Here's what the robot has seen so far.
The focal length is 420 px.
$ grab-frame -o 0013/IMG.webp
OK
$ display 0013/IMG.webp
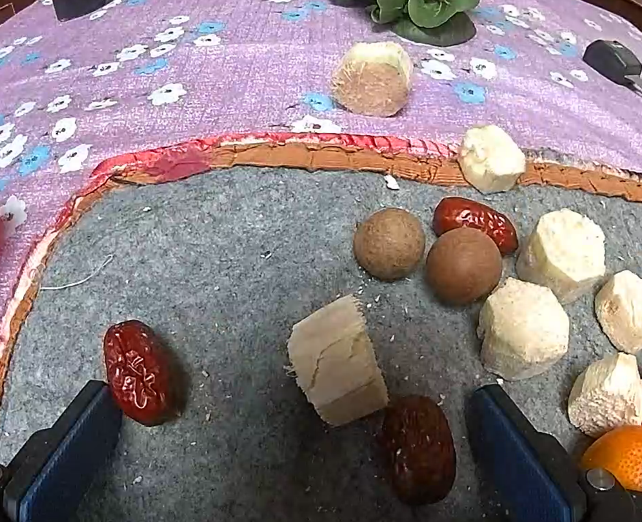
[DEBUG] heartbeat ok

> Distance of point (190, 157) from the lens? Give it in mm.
Approximately 156 millimetres.
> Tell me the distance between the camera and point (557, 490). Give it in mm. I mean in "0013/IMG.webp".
Approximately 62 millimetres.
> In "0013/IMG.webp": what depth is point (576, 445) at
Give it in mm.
Approximately 101 millimetres.
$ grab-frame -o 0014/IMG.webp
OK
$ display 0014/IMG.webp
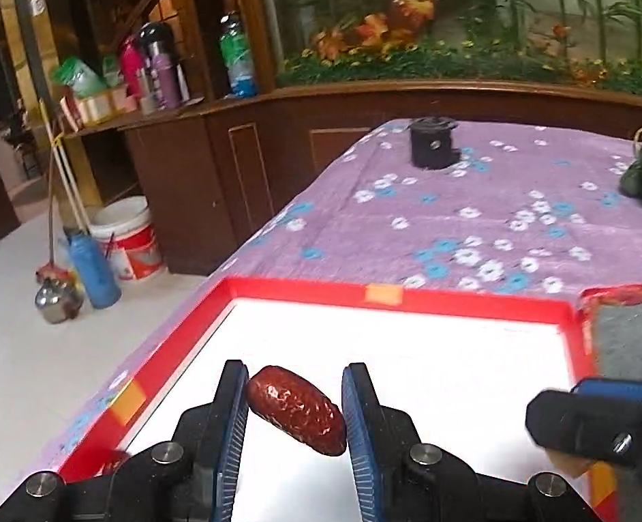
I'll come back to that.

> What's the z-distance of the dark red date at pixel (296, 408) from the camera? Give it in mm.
Approximately 106 millimetres.
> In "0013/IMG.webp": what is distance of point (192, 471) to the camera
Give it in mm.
Approximately 94 millimetres.
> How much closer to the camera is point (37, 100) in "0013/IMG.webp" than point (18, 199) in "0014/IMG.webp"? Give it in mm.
3059 millimetres.
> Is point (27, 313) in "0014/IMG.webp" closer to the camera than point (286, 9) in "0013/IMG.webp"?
No.
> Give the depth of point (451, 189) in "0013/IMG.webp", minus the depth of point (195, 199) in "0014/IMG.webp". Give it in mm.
-1419 millimetres.
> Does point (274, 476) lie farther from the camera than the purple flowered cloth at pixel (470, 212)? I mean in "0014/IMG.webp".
No.
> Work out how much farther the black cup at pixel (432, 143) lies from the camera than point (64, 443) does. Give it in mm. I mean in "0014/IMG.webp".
Approximately 322 millimetres.
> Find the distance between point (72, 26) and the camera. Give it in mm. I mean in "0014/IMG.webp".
Approximately 1525 millimetres.
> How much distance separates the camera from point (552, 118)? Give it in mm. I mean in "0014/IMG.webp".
Approximately 1134 millimetres.
